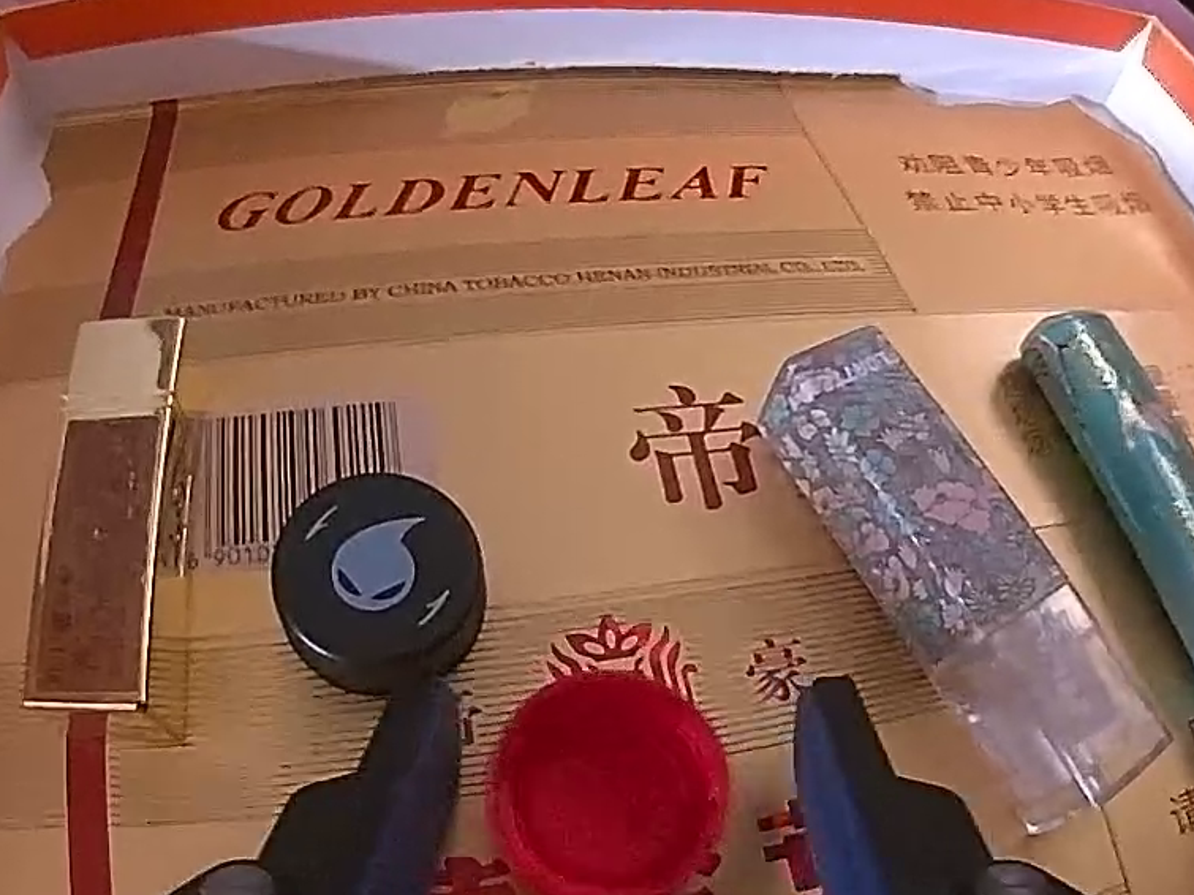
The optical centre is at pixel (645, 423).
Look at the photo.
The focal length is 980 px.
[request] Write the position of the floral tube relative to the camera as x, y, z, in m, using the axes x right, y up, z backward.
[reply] (0.044, -0.019, -0.131)
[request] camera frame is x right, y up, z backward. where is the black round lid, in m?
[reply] (-0.034, -0.018, -0.126)
